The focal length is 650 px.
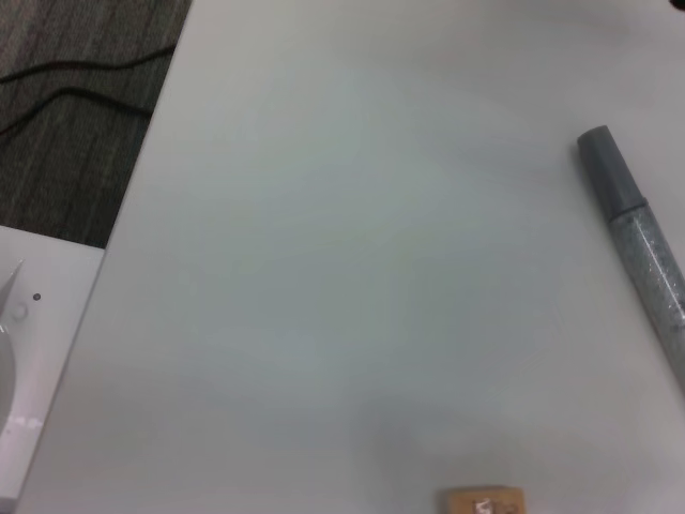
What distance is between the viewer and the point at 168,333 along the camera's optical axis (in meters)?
0.209

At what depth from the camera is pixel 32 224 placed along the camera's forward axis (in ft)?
3.474

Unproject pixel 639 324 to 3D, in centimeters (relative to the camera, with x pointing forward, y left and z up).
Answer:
(23.1, -10.2, -2.3)

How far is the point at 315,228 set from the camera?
22.7 centimetres

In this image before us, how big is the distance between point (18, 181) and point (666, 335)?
108.2 cm

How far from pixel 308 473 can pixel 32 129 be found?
42.57 inches

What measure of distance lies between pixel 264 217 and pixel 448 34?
0.109 metres

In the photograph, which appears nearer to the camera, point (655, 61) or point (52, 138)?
point (655, 61)

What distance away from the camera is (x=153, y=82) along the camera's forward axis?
1155 mm

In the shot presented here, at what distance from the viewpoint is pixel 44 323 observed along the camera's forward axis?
0.710 m

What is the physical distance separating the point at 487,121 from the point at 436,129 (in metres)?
0.021

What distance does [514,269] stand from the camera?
0.760ft

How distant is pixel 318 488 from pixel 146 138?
132mm

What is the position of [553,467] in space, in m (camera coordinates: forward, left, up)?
(0.212, -0.066, -0.068)

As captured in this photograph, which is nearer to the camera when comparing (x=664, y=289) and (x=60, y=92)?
(x=664, y=289)

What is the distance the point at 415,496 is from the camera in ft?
0.668

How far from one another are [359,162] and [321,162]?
1.4 cm

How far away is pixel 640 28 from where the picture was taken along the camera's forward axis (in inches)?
10.79

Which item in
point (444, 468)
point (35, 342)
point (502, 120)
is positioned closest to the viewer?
point (444, 468)

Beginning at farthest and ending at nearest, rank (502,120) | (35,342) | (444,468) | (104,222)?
1. (104,222)
2. (35,342)
3. (502,120)
4. (444,468)

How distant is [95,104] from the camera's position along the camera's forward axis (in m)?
1.130

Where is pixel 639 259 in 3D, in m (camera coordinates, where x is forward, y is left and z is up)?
(0.228, -0.101, 0.000)

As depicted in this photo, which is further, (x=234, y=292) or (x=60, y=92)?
(x=60, y=92)
